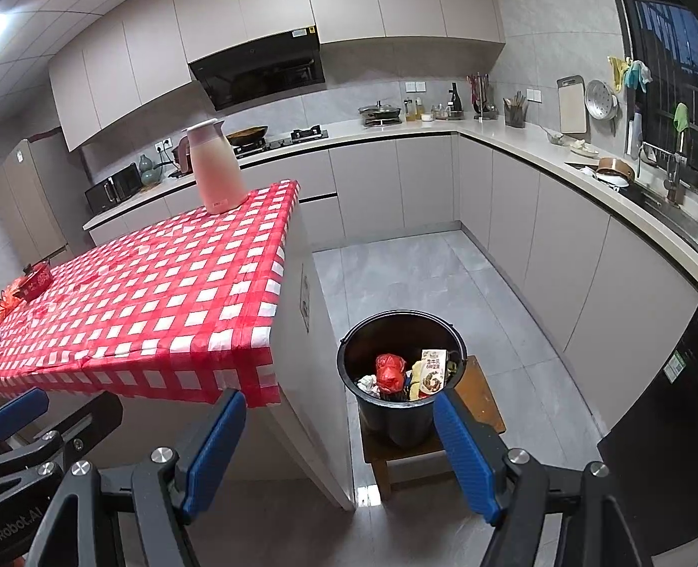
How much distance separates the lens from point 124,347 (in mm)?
374

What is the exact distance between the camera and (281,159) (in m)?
1.853

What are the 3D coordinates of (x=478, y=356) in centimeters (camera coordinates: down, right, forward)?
(32.8, 60.6, 131.2)

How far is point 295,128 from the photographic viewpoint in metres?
2.228

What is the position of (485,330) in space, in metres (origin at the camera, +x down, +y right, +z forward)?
(0.225, 0.691, 1.437)

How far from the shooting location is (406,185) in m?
2.035

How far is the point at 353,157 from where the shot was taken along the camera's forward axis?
1.899 m

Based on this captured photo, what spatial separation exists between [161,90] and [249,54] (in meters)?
0.677

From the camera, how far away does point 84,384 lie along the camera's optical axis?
376mm

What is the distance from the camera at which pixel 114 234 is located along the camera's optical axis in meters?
1.954

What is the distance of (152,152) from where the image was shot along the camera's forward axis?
83.29 inches

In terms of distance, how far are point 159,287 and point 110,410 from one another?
48.7cm

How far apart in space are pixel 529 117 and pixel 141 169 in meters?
3.072

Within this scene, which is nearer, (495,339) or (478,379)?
(478,379)

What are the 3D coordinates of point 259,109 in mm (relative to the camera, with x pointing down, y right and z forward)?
(-1396, -690, 2093)

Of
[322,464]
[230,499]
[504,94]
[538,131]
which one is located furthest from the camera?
[504,94]

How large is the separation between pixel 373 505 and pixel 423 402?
0.678 metres

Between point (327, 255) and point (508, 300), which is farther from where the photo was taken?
point (327, 255)

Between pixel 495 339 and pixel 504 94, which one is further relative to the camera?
pixel 504 94

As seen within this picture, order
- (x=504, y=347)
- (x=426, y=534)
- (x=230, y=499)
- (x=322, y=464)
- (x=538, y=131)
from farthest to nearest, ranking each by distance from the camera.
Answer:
(x=538, y=131), (x=504, y=347), (x=230, y=499), (x=426, y=534), (x=322, y=464)

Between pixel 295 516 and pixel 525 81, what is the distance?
275.6 centimetres

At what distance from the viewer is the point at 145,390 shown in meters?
0.374

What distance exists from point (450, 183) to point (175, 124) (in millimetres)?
2237
